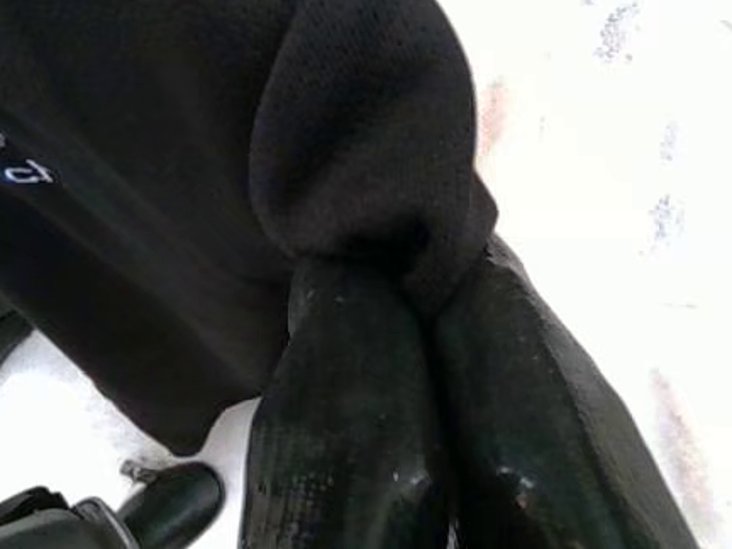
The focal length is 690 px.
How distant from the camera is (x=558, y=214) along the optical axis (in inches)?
31.94

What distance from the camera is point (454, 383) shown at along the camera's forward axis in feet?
0.213

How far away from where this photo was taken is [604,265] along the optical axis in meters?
0.803

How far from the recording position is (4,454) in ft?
2.327

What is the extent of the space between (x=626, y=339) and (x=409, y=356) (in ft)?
2.556

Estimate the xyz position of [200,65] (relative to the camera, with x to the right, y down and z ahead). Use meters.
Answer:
(-0.019, -0.024, 0.078)

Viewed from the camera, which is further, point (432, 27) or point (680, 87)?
point (680, 87)

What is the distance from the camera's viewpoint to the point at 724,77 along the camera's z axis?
2.830ft

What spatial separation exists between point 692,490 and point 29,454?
699mm

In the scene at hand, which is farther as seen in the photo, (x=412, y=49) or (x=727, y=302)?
(x=727, y=302)

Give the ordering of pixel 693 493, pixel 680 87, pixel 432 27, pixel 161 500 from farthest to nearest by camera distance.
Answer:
1. pixel 680 87
2. pixel 693 493
3. pixel 161 500
4. pixel 432 27

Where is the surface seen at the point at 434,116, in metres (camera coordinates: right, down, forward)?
(0.007, -0.016, 0.069)

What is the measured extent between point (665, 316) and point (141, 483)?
1.959 ft

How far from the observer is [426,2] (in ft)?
0.219

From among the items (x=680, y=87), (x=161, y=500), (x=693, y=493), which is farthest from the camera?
(x=680, y=87)

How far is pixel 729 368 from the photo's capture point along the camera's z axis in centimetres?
79.0

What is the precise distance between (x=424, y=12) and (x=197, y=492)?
27.32 inches

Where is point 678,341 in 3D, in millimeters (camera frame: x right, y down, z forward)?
(343, 73, 792)

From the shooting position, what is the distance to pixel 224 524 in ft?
2.337

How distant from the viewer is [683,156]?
838 mm

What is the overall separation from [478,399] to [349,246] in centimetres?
2.2

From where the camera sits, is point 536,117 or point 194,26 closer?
point 194,26
